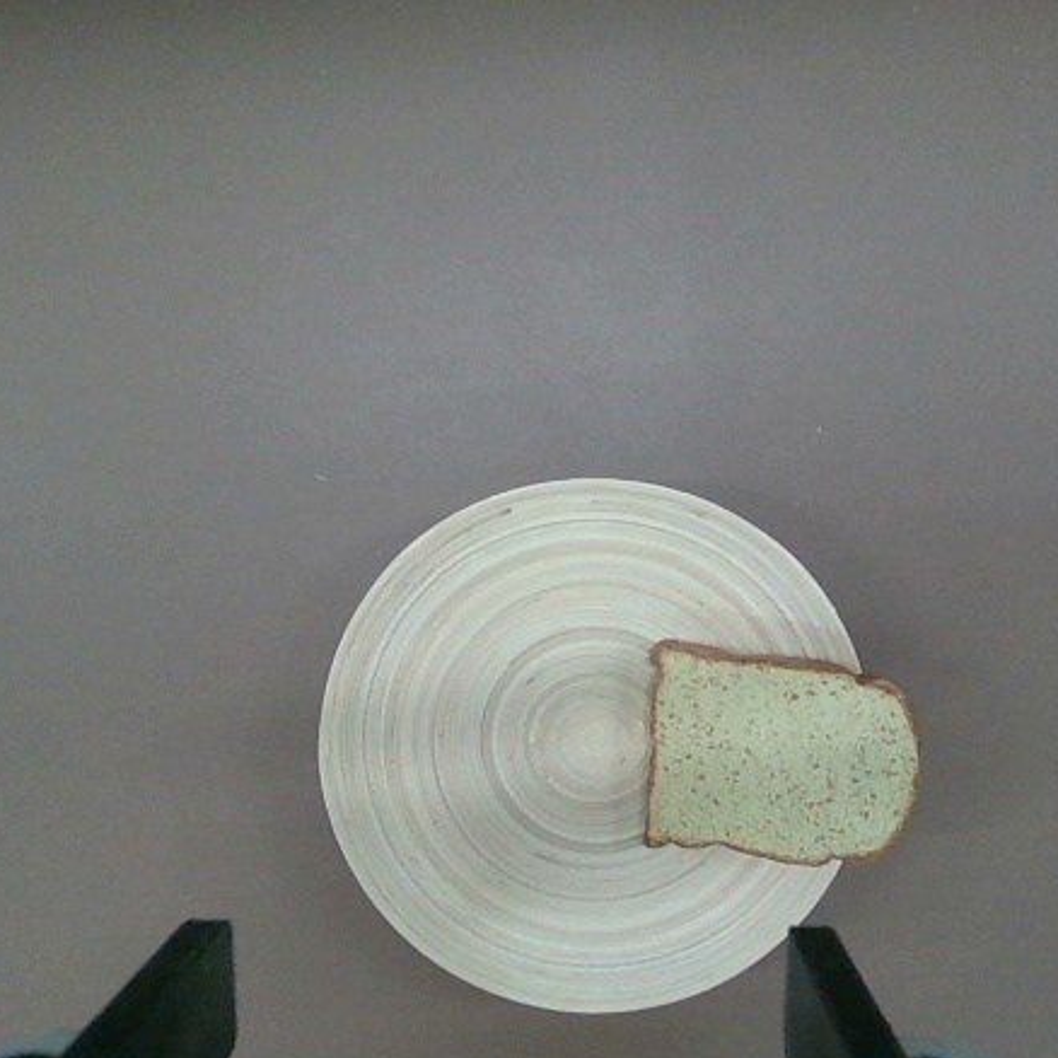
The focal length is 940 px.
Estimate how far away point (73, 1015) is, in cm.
56.3
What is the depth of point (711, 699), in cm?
50.8
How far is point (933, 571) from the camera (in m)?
0.53
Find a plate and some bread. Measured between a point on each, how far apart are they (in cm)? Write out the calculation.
Plate: pixel (486, 699), depth ≈ 53.2 cm
Bread: pixel (783, 754), depth ≈ 49.9 cm
Offset in the image plane ≈ 16.3 cm
Depth offset = 53.2 − 49.9 = 3.3 cm
Total distance = √(offset in the image plane² + depth offset²) = √(16.3² + 3.3²) = 16.6 cm
